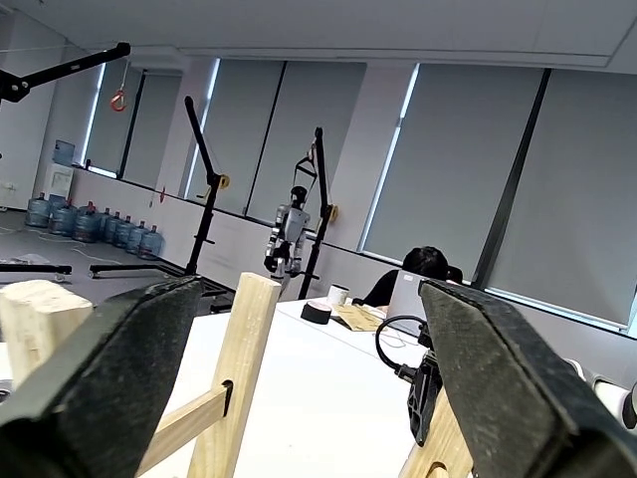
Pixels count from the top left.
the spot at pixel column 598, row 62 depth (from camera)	181.5 cm
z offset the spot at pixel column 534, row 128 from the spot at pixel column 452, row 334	198.9 cm
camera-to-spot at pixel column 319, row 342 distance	81.4 cm
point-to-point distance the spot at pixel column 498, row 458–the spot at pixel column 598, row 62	273.3 cm
